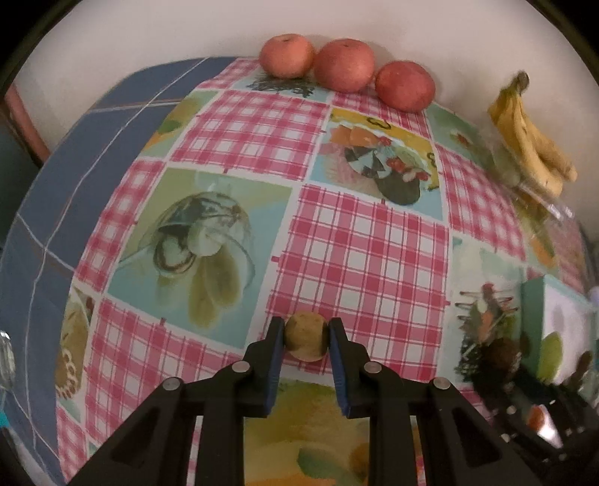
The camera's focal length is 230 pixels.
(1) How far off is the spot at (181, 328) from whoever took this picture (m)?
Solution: 0.124 m.
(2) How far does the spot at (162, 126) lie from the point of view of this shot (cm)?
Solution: 18.0 cm.
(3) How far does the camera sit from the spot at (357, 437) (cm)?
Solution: 11.1 cm.
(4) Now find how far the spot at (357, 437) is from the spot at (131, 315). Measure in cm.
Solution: 16.8 cm.
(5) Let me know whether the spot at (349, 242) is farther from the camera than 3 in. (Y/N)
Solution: Y.
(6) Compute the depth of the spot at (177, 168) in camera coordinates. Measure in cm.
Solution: 16.2 cm.
